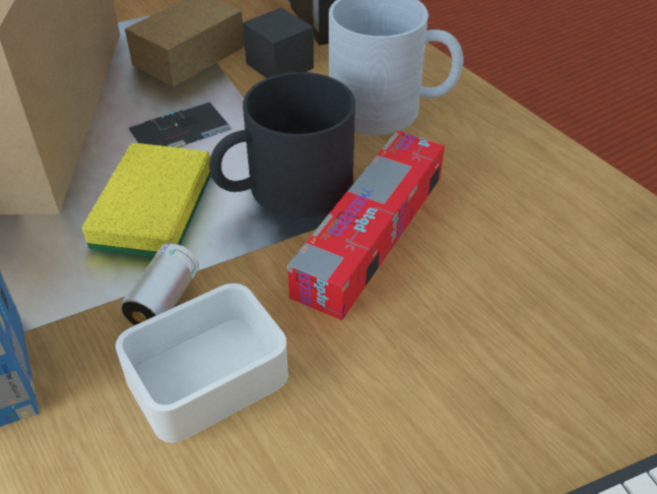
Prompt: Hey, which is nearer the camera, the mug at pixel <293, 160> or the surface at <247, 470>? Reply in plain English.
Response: Of the mug at pixel <293, 160> and the surface at <247, 470>, nearest the camera position is the surface at <247, 470>.

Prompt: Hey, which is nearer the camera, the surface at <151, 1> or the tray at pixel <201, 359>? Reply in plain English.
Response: Of the surface at <151, 1> and the tray at pixel <201, 359>, nearest the camera position is the tray at pixel <201, 359>.

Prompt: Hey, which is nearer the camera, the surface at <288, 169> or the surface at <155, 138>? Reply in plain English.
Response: Of the surface at <288, 169> and the surface at <155, 138>, nearest the camera position is the surface at <288, 169>.

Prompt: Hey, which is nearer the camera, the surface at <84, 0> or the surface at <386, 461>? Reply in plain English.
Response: Of the surface at <84, 0> and the surface at <386, 461>, nearest the camera position is the surface at <386, 461>.

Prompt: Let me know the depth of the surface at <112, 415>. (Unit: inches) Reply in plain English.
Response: The z-distance from the camera to the surface at <112, 415> is 19.8 inches.

